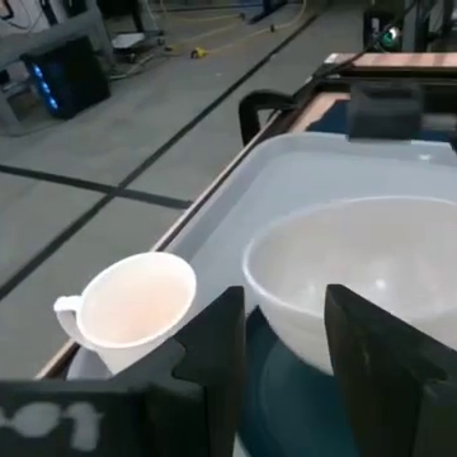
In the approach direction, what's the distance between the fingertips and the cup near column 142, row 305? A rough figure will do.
~0.18 m
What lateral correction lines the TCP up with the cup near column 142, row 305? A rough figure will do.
0.09 m to the left
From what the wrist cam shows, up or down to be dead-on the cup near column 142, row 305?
down
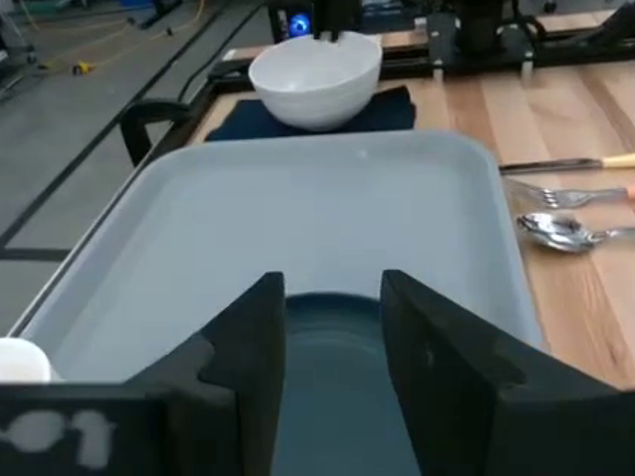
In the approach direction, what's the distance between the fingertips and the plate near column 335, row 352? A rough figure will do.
~0.18 m
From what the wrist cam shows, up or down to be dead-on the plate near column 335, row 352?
down
